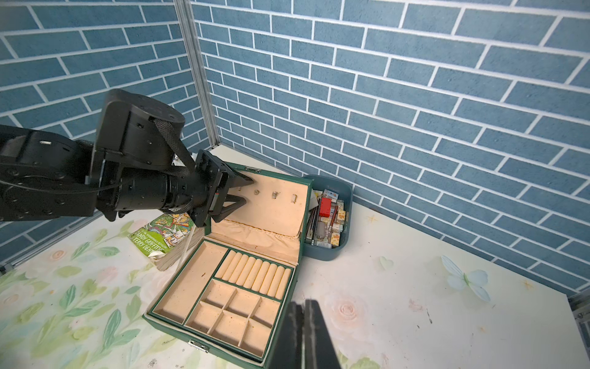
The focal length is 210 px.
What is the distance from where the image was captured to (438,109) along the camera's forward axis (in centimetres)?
44.4

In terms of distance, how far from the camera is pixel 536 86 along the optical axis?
1.165ft

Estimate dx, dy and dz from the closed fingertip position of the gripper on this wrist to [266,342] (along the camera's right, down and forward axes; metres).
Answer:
(-0.053, 0.185, 0.250)

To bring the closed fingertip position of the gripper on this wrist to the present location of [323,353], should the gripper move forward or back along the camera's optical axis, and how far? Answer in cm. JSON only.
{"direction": "back", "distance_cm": 3.1}

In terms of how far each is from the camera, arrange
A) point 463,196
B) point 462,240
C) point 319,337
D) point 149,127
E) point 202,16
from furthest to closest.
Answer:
point 202,16 > point 462,240 > point 463,196 > point 149,127 > point 319,337

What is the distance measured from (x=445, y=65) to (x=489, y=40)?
0.213 feet

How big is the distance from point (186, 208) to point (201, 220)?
0.035 meters

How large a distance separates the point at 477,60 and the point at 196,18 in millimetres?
755

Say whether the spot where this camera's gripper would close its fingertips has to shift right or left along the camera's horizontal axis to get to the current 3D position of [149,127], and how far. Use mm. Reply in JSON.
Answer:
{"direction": "left", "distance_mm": 155}

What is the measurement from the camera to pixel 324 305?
444mm

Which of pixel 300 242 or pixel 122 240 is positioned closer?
pixel 300 242

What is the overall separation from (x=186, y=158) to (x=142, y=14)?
59.2 cm

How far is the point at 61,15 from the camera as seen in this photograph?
448mm

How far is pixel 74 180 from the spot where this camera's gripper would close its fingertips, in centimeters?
25.2

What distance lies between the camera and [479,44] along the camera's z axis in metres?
0.363

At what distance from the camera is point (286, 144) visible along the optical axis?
0.725 m

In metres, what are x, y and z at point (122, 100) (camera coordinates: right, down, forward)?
(-0.165, -0.079, 0.194)

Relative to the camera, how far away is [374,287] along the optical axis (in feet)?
1.572

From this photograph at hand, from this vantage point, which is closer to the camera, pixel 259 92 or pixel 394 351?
pixel 394 351

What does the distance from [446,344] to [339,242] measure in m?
0.276

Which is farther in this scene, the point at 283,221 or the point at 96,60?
the point at 96,60

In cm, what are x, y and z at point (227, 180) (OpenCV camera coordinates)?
(-10.6, -1.5, 31.3)

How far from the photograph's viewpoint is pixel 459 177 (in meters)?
0.493

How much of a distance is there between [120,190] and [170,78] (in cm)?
62.2

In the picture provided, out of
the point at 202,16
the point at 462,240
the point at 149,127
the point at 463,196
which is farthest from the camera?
the point at 202,16

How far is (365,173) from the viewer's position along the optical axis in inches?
24.64

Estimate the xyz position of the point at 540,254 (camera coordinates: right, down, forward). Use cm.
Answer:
(57.3, 13.7, 48.7)
